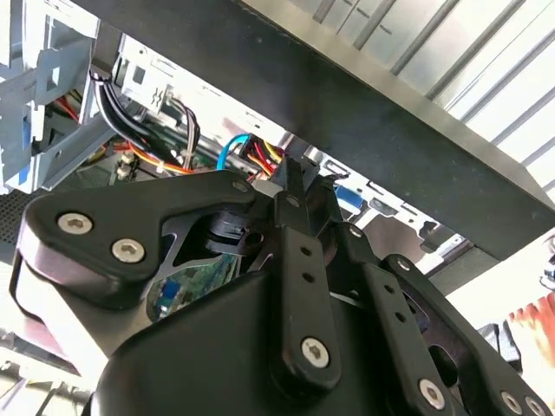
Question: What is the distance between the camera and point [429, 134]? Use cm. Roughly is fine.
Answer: 15 cm

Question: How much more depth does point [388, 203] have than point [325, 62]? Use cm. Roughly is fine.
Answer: 4 cm

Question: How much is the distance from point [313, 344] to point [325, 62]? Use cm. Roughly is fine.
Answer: 11 cm

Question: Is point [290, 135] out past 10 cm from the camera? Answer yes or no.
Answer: yes

